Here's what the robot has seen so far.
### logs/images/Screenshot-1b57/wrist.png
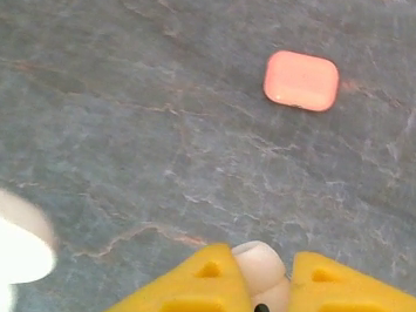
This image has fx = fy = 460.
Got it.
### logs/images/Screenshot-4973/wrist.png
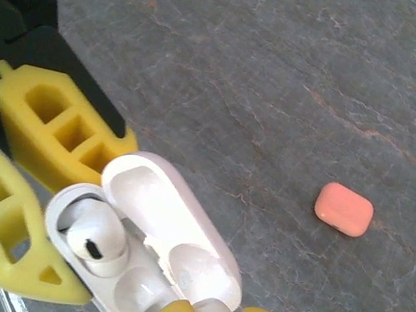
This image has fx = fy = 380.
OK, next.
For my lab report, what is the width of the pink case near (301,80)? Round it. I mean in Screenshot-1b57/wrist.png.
That'd be about 6 cm.
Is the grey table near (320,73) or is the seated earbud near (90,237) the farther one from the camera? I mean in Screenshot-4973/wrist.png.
The grey table, it's more distant.
